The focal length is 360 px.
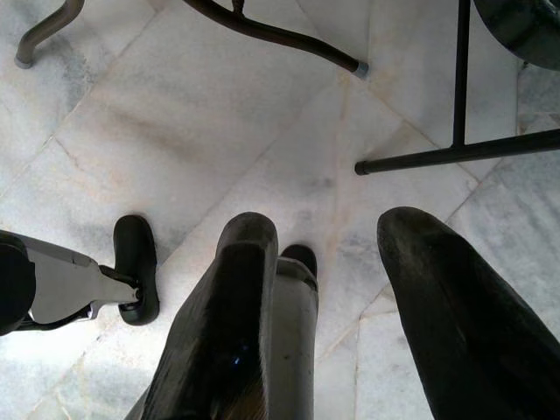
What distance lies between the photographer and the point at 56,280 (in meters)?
0.369

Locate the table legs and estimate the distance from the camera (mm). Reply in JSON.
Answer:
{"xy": [281, 40], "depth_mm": 541}

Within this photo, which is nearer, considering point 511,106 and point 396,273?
point 396,273

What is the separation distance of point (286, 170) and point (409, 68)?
281 mm

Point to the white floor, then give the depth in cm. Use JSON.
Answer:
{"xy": [175, 131], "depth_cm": 64.2}

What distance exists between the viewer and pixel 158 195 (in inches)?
25.34

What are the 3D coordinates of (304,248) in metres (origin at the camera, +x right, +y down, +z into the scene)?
(0.042, 0.072, 0.628)

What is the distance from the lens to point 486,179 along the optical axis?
0.622 metres

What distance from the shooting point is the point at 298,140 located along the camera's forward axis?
0.632m

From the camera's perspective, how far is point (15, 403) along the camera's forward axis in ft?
2.167

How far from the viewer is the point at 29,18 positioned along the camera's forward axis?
0.658 m

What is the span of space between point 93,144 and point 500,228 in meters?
0.749

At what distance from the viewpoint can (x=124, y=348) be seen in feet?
2.110

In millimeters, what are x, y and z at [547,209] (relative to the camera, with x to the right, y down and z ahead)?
(463, 4, 615)

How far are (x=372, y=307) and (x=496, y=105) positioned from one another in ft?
1.348

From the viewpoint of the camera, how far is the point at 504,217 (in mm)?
621

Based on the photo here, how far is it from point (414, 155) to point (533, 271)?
1.092ft

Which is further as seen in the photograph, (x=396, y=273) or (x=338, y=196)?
(x=338, y=196)
